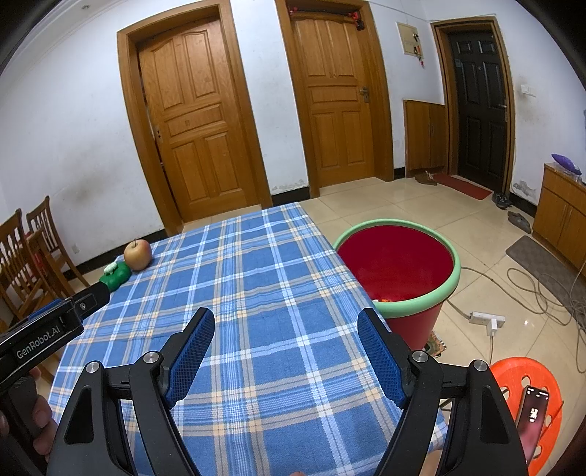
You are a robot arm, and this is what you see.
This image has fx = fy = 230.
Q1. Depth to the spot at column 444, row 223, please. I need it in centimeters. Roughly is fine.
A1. 133 cm

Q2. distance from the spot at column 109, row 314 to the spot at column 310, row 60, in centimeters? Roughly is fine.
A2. 227 cm

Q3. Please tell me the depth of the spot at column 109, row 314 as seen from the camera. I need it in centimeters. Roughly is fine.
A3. 32 cm

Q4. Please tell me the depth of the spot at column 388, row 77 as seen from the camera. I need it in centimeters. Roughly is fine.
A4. 155 cm

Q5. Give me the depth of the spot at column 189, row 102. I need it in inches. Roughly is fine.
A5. 59 in

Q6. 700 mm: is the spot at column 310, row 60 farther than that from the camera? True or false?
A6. True

